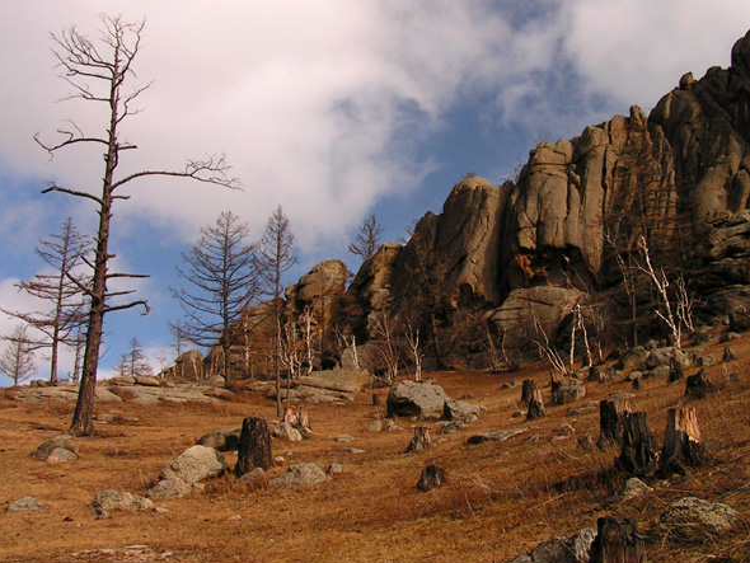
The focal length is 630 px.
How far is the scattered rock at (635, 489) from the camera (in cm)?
646.9
